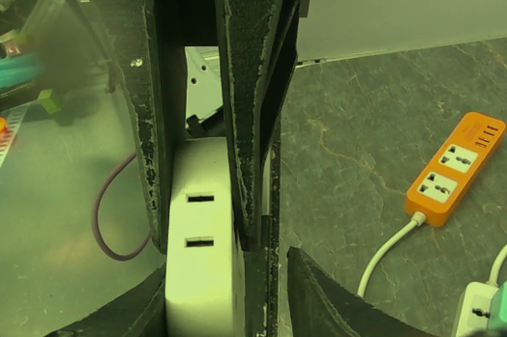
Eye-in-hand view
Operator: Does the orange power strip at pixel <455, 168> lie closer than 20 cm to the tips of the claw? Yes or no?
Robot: no
